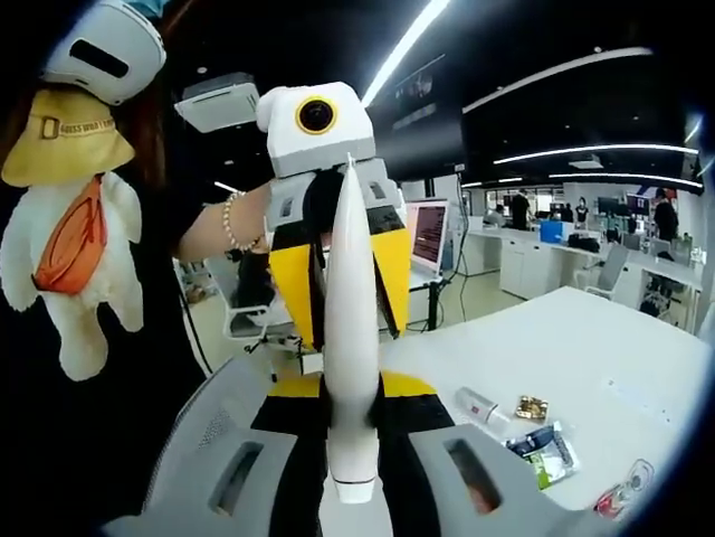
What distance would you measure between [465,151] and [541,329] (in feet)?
1.79

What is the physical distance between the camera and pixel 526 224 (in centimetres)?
368.0

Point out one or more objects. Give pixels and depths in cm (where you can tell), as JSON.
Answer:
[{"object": "tall white bottle", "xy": [351, 336], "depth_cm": 8.5}, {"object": "white tube", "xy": [483, 405], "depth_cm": 30.3}, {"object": "pearl-like bead bracelet", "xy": [227, 222]}]

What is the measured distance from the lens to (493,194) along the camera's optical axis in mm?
4632

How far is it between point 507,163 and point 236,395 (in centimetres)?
615.4

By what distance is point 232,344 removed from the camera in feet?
6.71

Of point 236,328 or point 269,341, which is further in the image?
point 269,341

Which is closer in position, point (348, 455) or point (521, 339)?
point (348, 455)

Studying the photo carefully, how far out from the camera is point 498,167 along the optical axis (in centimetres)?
441.4

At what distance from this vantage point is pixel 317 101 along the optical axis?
0.12 meters

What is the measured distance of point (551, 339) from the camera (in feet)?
1.52

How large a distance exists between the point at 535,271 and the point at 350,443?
2.92 meters

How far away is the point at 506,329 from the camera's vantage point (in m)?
0.57

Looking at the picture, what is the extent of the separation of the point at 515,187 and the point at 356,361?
6186 millimetres

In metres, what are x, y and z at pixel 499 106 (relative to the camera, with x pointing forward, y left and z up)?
(2.435, -2.215, 2.476)

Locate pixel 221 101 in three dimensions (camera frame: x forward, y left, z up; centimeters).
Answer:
(180.2, 146.7, 186.0)

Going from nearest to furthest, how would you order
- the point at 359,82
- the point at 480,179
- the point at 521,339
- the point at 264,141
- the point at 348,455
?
the point at 348,455, the point at 521,339, the point at 359,82, the point at 264,141, the point at 480,179

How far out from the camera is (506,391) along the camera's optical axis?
349 millimetres
